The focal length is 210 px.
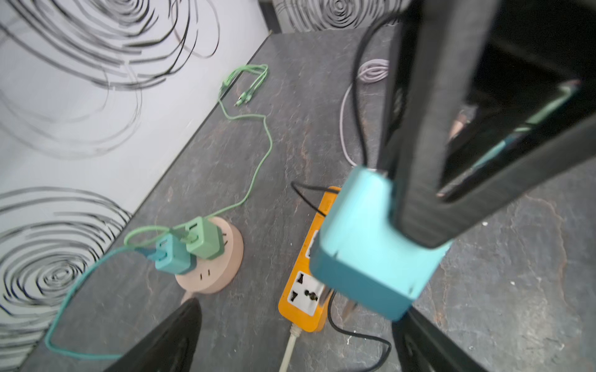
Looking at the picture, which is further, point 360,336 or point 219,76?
point 219,76

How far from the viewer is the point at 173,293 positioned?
320mm

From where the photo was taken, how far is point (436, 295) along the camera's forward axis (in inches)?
8.56

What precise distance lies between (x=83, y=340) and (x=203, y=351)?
234 mm

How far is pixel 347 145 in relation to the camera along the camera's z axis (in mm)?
341

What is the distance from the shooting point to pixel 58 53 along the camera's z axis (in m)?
0.328

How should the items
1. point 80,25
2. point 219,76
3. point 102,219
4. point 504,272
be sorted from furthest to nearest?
point 219,76, point 102,219, point 80,25, point 504,272

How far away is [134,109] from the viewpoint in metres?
0.426

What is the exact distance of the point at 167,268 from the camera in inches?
10.35

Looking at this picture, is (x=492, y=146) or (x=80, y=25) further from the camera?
(x=80, y=25)

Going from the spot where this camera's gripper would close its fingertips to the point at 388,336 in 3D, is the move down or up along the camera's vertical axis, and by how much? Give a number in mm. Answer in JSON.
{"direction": "down", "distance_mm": 92}

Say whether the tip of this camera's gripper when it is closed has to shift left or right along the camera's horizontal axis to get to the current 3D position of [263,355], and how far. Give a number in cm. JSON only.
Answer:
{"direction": "left", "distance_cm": 3.8}

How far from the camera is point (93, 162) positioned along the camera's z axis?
15.65 inches

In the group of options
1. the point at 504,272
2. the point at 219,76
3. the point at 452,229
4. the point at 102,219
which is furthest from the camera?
the point at 219,76

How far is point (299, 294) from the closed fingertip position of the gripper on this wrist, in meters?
0.151

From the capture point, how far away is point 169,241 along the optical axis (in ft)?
0.887

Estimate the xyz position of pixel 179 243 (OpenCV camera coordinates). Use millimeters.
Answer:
(-156, 68, 279)

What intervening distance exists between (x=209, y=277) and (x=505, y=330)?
1.054ft

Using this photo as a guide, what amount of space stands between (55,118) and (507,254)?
65.5 centimetres

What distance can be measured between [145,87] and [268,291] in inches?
17.81

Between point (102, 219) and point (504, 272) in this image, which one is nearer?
point (504, 272)

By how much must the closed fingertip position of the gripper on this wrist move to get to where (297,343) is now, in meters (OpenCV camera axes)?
(0.003, 0.114, 0.144)

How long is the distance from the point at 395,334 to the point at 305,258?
0.533ft

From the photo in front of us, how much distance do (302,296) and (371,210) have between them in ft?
0.622

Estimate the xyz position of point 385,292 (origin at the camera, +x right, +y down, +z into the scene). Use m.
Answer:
(0.033, 0.036, 0.077)

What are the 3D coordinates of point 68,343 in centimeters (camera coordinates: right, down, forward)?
(-37.5, 23.7, 34.1)

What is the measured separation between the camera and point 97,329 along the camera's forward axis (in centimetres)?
33.4
